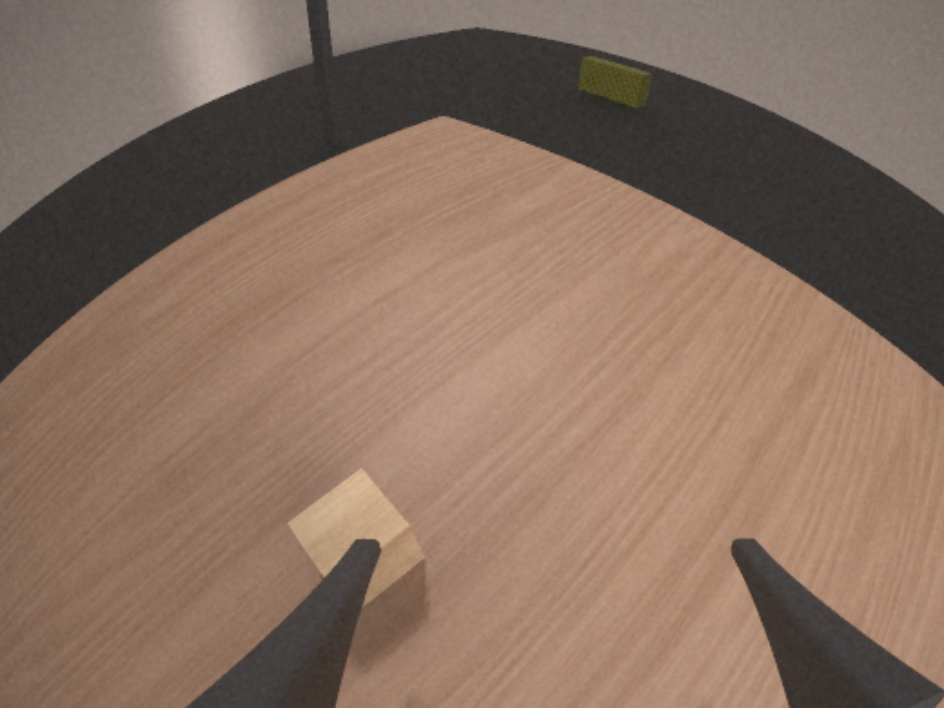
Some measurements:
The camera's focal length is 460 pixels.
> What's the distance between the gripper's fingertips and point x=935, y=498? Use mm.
254 mm
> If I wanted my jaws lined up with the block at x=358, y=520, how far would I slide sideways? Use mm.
64 mm to the left
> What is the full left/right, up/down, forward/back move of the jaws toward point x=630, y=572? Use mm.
33 mm to the right, then 47 mm down, then 44 mm forward
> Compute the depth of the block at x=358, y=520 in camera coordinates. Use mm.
140 mm
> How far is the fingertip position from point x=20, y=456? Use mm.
338 mm
